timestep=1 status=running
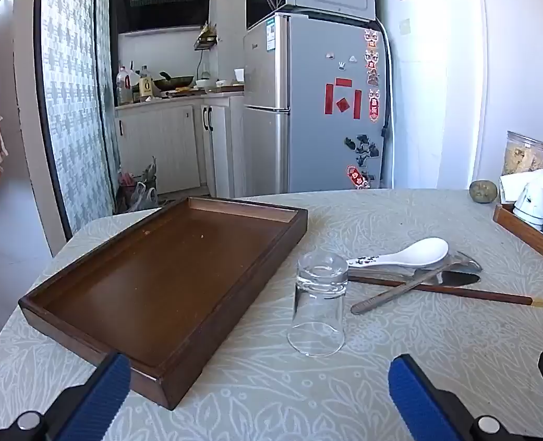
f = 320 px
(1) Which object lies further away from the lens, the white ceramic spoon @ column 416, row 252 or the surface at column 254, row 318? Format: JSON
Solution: {"result": "white ceramic spoon @ column 416, row 252"}
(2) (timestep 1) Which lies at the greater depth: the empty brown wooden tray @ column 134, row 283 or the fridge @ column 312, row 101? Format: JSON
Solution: {"result": "fridge"}
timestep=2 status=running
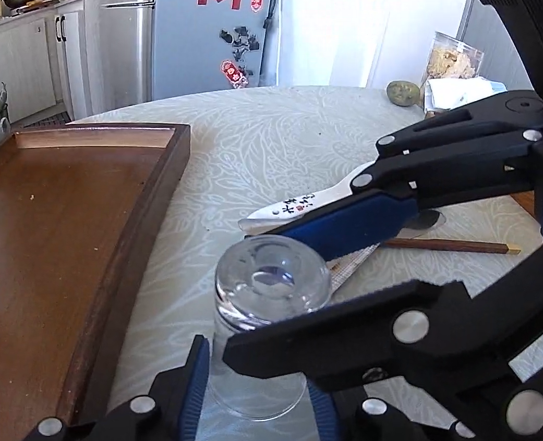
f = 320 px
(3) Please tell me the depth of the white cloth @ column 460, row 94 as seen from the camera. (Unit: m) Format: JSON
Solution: {"result_m": 0.409}
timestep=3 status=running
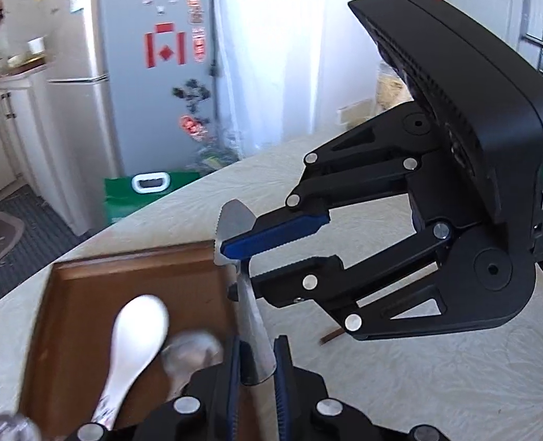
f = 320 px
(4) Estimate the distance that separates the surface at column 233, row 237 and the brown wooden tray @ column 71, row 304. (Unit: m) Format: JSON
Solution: {"result_m": 0.191}
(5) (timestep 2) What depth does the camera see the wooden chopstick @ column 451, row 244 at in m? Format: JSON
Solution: {"result_m": 0.211}
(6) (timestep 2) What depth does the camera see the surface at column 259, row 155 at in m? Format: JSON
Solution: {"result_m": 0.266}
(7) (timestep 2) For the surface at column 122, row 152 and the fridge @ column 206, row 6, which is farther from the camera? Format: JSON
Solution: {"result": "fridge @ column 206, row 6"}
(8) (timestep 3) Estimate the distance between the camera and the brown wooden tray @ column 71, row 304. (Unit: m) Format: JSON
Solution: {"result_m": 0.245}
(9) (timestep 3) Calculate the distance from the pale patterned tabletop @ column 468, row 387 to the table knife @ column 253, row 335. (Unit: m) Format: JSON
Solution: {"result_m": 0.209}
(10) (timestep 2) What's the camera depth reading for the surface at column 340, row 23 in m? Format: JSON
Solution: {"result_m": 0.733}
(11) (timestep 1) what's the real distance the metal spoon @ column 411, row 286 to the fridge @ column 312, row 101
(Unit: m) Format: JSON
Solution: {"result_m": 0.782}
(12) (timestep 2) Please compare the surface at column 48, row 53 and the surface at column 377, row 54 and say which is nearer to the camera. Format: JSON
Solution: {"result": "surface at column 377, row 54"}
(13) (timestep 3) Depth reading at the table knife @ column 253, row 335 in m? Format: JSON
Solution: {"result_m": 0.127}
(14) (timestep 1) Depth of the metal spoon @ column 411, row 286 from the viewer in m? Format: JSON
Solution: {"result_m": 0.277}
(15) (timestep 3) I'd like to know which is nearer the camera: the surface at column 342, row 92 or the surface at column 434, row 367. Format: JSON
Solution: {"result": "surface at column 434, row 367"}
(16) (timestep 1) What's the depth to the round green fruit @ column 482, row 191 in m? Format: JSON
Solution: {"result_m": 0.510}
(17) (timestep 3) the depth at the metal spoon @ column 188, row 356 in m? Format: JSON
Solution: {"result_m": 0.198}
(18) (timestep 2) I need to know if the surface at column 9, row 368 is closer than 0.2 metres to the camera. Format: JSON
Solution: {"result": true}
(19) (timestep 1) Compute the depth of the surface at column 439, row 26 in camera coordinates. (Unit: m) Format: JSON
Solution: {"result_m": 0.745}
